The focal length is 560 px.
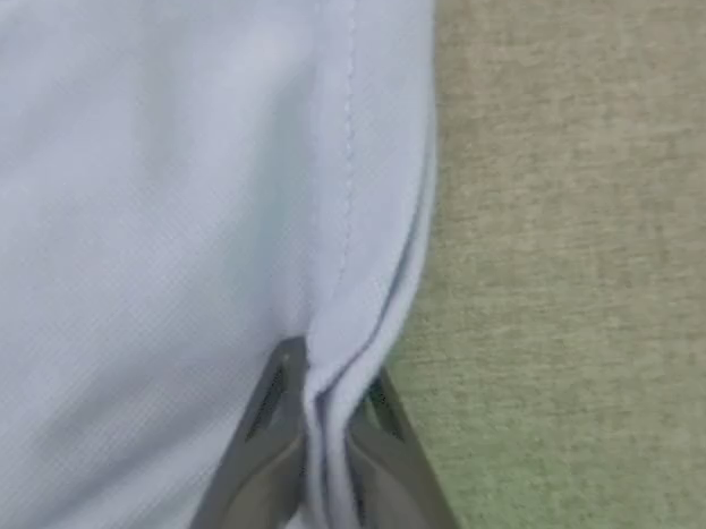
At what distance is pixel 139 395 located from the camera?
0.294ft

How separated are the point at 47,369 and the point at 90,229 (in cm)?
2.4

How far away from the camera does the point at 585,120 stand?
104mm

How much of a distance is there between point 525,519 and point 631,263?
49mm

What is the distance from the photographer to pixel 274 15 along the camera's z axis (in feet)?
0.32

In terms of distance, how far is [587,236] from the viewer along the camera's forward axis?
0.10 m

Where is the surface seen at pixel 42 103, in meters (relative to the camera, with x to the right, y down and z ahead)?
(-0.053, -0.027, 0.093)

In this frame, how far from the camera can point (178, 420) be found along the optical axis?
0.09 m

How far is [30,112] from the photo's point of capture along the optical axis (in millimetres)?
93

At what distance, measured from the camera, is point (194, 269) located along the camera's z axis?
0.294 ft

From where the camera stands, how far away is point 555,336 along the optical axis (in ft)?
0.33

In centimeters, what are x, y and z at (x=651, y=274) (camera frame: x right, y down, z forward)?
(5.3, 0.2, 10.2)

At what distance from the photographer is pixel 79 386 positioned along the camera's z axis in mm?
88

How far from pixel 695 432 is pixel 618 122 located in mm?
57

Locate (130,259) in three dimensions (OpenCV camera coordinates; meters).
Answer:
(-0.036, -0.001, 0.089)

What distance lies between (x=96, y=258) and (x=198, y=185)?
21 millimetres

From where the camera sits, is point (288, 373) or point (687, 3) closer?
point (288, 373)

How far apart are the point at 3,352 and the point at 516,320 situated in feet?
0.28

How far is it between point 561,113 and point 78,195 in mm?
86
